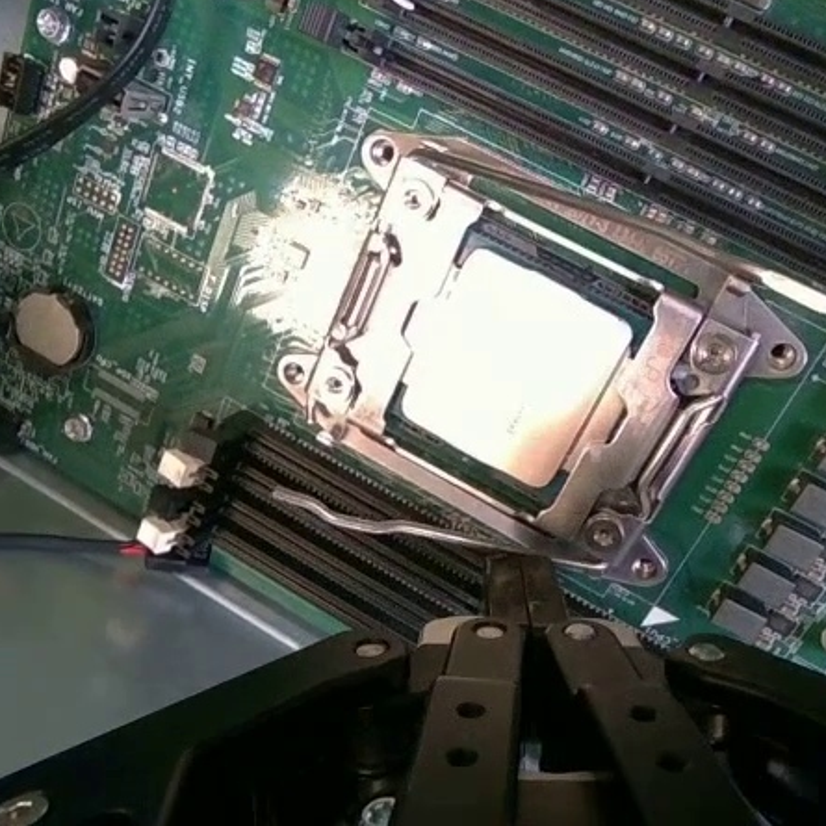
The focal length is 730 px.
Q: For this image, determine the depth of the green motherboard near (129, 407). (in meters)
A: 0.195 m
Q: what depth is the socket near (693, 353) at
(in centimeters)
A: 14.7 cm
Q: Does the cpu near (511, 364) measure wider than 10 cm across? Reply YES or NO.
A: NO
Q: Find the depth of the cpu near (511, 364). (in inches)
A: 6.1 in
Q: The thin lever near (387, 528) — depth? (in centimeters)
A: 17.8 cm
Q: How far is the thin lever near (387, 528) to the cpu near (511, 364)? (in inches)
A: 2.1 in
